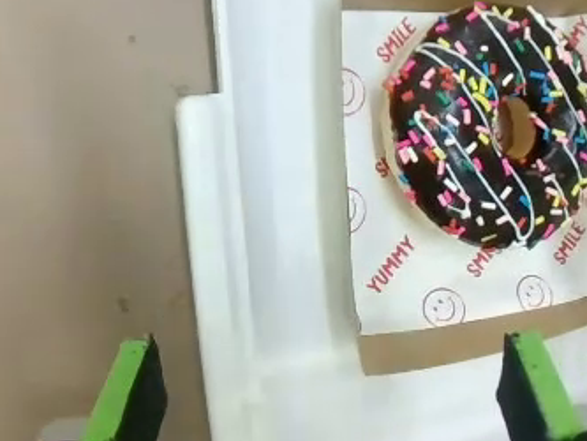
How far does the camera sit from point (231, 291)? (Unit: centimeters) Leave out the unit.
21.3
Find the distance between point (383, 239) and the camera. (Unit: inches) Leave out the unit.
9.6
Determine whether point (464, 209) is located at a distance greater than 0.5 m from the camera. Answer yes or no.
no
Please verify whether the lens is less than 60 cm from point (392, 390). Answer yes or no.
yes
